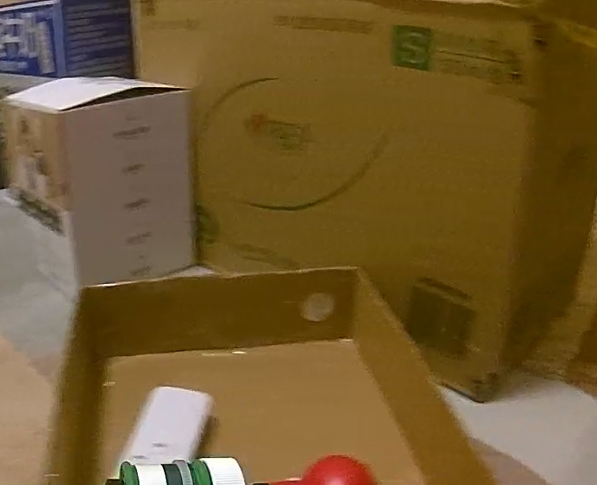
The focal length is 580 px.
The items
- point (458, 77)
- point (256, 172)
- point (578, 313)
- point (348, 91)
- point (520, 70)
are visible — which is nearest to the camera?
point (520, 70)

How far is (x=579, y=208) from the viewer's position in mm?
491

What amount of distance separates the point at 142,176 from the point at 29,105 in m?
0.121

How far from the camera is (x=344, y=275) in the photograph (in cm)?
45.5

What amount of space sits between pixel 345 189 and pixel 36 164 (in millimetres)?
269

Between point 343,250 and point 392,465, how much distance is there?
6.92 inches

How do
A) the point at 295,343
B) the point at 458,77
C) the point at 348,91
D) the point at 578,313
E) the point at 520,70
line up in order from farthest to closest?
the point at 578,313, the point at 295,343, the point at 348,91, the point at 458,77, the point at 520,70

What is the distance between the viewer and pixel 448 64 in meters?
0.359

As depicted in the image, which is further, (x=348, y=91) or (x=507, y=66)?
(x=348, y=91)

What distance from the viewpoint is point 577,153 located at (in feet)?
1.424

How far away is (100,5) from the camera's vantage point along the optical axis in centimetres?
56.6

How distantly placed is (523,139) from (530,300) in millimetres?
140

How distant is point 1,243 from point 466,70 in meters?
0.530

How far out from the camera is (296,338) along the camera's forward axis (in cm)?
46.5

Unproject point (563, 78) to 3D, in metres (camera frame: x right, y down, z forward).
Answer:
(0.180, -0.115, 0.362)

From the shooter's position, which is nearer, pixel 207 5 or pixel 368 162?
pixel 368 162

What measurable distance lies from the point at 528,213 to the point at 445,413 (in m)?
0.143

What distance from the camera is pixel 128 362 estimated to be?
429 millimetres

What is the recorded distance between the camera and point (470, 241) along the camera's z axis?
387 mm

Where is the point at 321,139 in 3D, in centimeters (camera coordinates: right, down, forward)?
(1.9, -7.8, 44.5)

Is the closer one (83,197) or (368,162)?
(368,162)

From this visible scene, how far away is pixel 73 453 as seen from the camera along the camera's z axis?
0.965 feet

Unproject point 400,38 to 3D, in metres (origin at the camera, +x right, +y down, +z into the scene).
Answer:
(0.070, -0.136, 0.374)
